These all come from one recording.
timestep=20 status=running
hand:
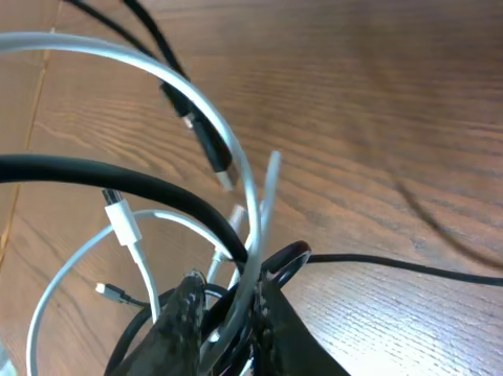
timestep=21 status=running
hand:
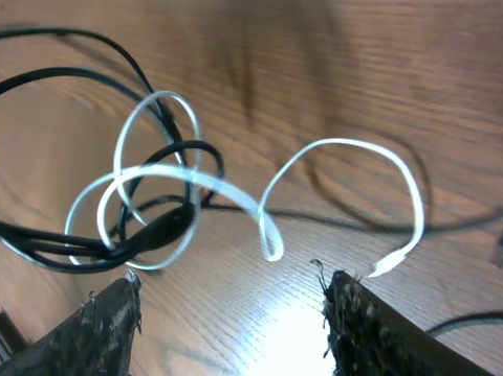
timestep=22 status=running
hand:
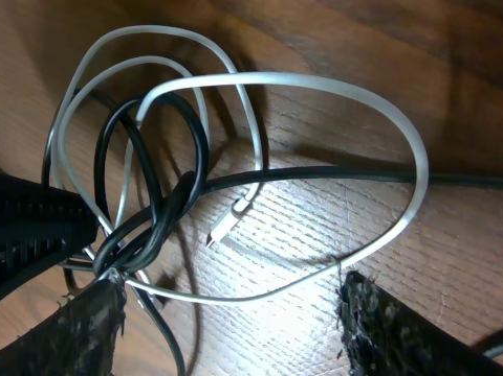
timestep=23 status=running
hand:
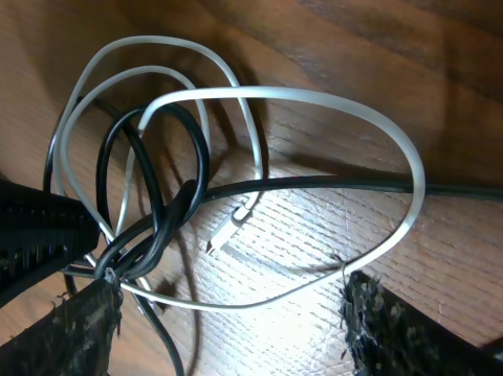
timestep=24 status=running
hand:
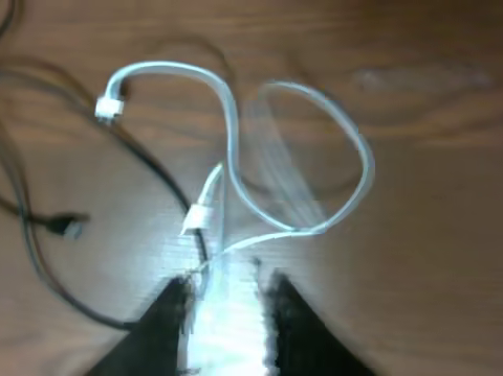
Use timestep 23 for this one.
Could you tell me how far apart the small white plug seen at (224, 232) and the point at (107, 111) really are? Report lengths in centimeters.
9 centimetres

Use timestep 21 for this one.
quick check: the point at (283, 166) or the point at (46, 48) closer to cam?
The point at (283, 166)

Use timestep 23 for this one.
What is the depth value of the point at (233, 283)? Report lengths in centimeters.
17 centimetres

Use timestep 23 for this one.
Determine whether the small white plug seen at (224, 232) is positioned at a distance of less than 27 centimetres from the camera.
Yes

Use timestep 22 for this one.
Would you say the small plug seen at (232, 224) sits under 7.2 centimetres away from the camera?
No

